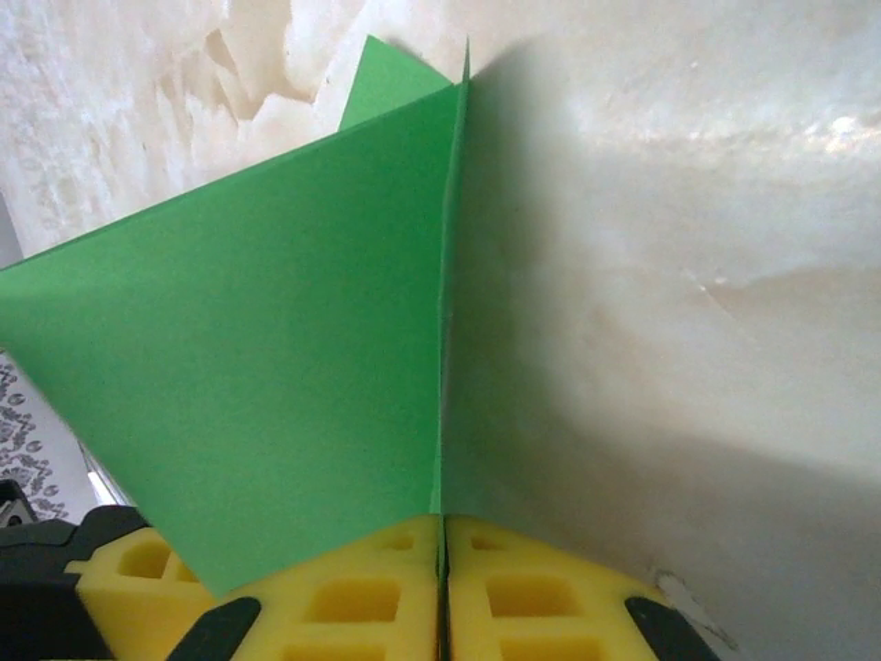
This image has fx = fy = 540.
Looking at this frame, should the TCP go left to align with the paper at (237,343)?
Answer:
yes
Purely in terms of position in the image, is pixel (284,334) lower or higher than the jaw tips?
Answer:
higher
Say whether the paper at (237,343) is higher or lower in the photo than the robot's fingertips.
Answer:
higher
